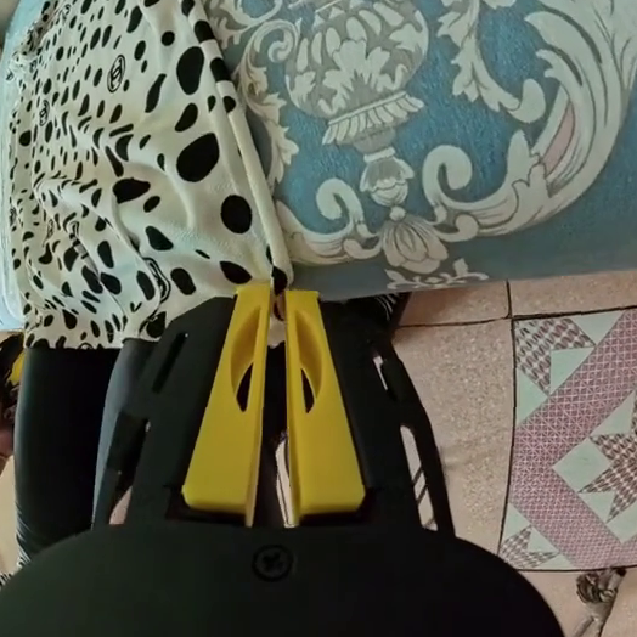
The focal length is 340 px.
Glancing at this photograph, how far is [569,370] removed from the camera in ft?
2.552

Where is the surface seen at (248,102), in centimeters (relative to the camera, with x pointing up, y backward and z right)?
(16.0, -21.9, -4.8)

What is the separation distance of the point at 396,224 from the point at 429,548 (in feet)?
0.587

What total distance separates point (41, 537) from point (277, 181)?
0.640 meters

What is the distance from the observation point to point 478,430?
3.087ft

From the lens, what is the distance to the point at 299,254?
0.239 m

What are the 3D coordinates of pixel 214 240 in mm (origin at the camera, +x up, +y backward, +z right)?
(59, -244, -78)

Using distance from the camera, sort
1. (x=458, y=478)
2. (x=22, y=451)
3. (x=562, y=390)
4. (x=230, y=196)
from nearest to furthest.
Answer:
(x=230, y=196) → (x=22, y=451) → (x=562, y=390) → (x=458, y=478)

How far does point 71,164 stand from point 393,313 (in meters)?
0.815

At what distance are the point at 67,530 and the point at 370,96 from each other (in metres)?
0.664

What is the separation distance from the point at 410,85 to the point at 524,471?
1.084 meters

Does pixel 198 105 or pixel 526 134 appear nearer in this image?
pixel 526 134

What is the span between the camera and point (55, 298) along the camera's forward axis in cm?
43.7

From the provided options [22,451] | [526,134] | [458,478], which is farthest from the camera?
[458,478]

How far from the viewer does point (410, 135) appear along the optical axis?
17.2 centimetres

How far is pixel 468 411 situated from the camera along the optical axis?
94.9 centimetres

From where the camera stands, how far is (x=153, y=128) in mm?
266

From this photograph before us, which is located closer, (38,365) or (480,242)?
(480,242)

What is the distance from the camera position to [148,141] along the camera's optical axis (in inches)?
10.33

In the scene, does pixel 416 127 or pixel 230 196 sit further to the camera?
pixel 230 196

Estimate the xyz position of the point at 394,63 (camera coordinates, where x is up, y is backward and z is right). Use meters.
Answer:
(0.147, -0.166, 0.049)

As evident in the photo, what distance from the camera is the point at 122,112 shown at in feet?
0.988

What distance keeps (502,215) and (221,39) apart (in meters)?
0.259
